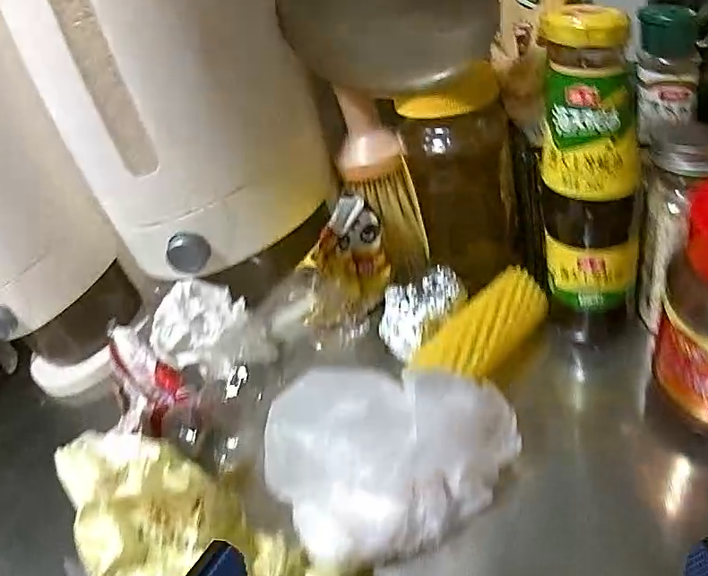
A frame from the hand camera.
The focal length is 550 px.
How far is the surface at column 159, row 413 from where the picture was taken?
29.0 cm
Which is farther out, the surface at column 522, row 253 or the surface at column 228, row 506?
the surface at column 522, row 253
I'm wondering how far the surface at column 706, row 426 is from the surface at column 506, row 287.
13.4 cm
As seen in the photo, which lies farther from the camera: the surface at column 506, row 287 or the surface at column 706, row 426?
the surface at column 506, row 287
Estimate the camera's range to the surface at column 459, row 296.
30.5 cm
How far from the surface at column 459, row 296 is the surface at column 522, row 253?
7.3 cm
